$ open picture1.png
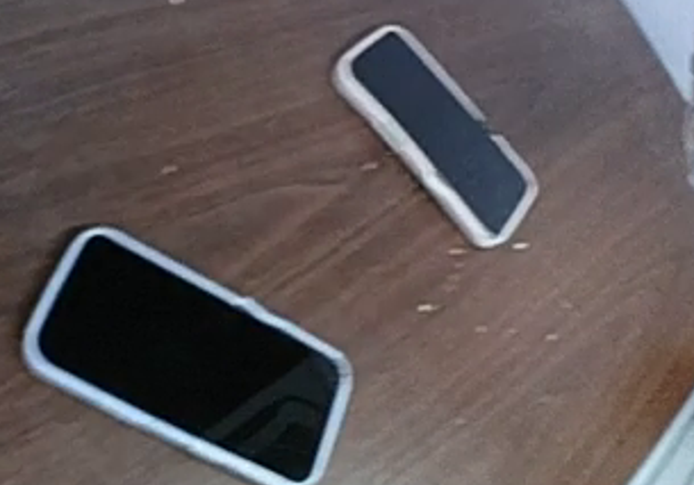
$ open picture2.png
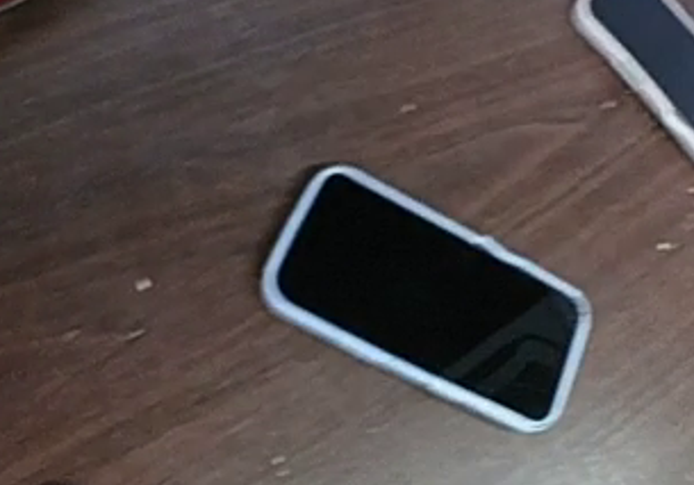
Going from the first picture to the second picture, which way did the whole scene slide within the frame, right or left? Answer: right
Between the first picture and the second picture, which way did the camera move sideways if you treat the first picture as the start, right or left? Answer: left
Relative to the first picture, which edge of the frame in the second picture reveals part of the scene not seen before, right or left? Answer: left
